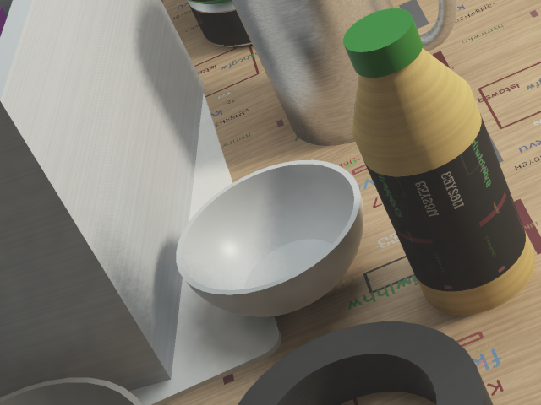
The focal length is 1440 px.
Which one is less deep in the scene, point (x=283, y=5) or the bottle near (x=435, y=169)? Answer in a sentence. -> The closer one is the bottle near (x=435, y=169).
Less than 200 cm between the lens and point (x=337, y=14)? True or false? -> True
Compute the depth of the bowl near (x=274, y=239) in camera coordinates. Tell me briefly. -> 73 cm, roughly.
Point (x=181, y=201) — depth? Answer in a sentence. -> I'd estimate 78 cm.
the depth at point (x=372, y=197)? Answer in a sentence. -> It's 74 cm away.
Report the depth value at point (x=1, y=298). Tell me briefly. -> Depth: 66 cm.
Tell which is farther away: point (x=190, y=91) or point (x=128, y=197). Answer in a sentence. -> Point (x=190, y=91) is further away.
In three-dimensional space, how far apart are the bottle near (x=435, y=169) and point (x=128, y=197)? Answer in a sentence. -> It comes to 18 cm.
